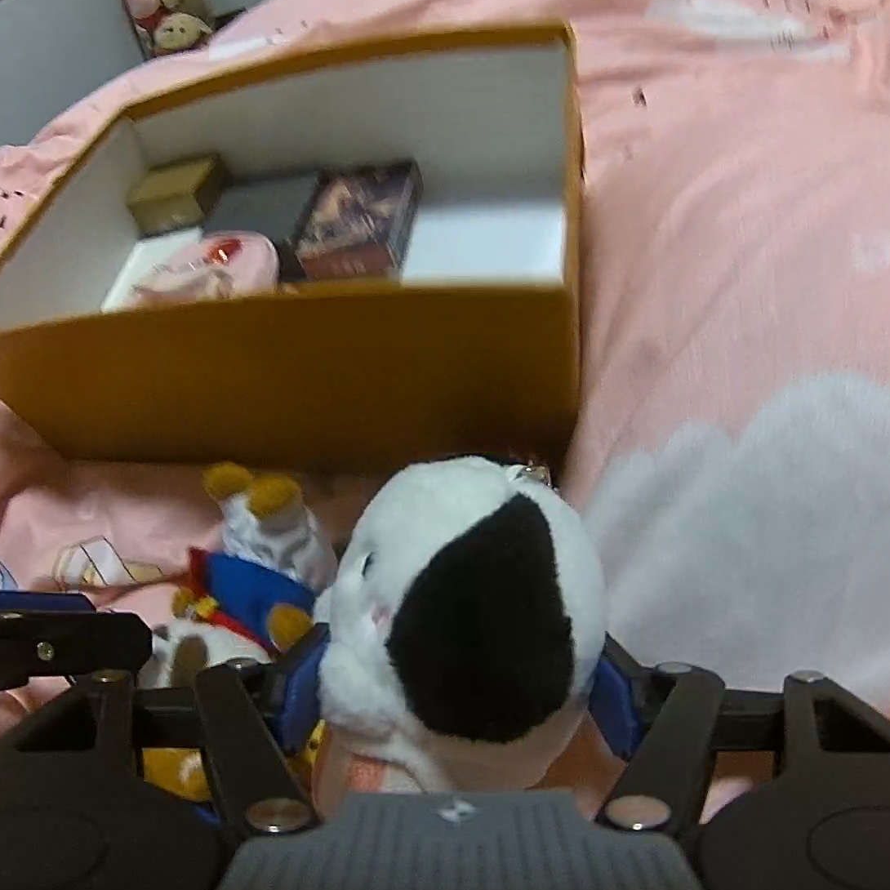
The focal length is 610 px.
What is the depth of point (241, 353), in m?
0.201
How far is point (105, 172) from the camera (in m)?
0.306
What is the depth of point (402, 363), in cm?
19.6
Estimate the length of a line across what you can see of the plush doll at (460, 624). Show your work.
Actual size: about 5.4 cm
Opposite edges: (329, 629), (605, 619)
Apparent size = sqrt((605 - 329)^2 + (629 - 619)^2) = 276 px
